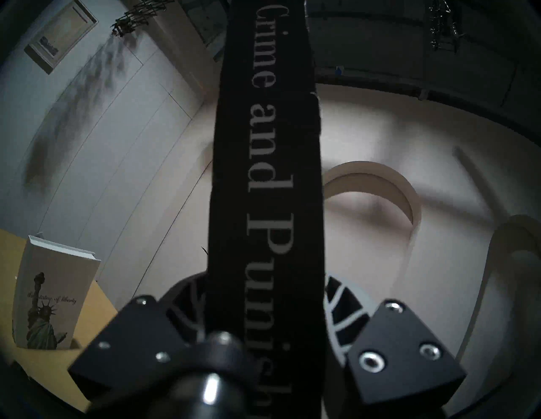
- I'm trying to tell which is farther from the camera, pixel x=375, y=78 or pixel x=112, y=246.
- pixel x=112, y=246
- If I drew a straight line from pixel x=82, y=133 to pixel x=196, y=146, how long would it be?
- 1.08m
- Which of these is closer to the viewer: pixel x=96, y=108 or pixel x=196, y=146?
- pixel x=96, y=108
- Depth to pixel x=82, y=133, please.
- 1.47m
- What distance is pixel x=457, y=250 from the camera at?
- 1.11m
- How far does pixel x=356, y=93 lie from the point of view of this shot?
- 1.81m
